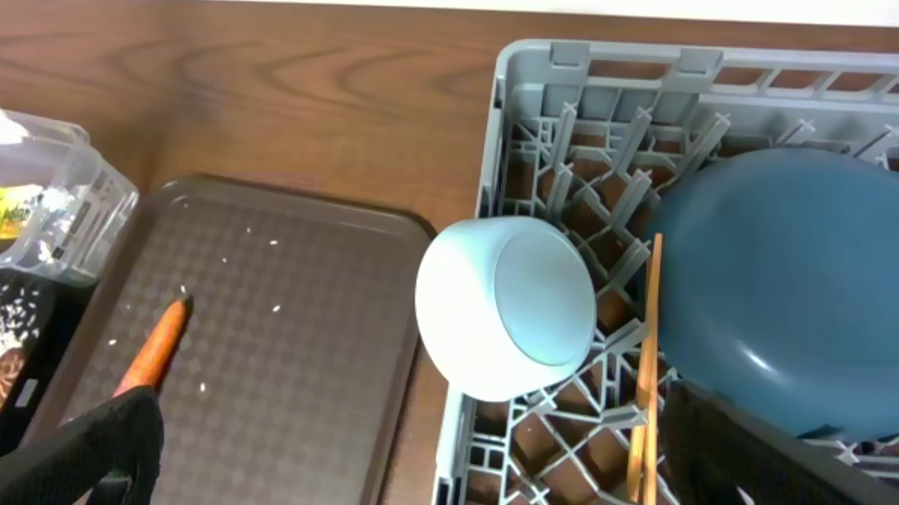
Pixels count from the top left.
Input: How far do the arm's fingertips sit from the dark-blue plate at pixel x=779, y=280? Roughly is fine. Tell me briefly.
Output: Close to 0.30 metres.
Input: Is the white bowl at pixel x=516, y=304 left or right of the gripper, and by how much? Roughly is fine. Tell me briefly.
Output: Just about 0.06 metres right.
Input: How much approach distance remains between the fingertips and the white bowl at pixel x=516, y=304? Roughly is fine. Tell me briefly.
Output: 0.16 metres ahead.
